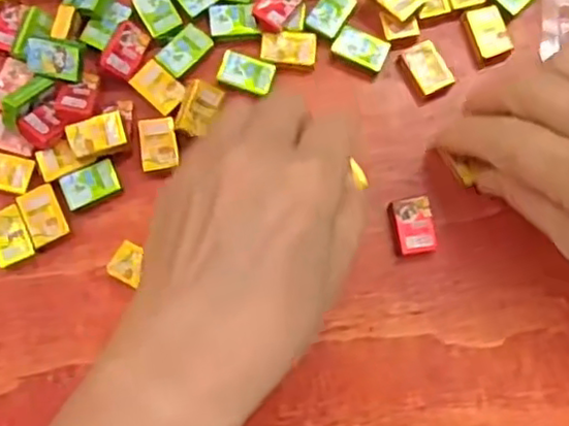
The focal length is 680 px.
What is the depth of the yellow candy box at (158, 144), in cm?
31.3
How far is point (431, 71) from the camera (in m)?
0.323
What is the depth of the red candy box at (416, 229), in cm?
30.8
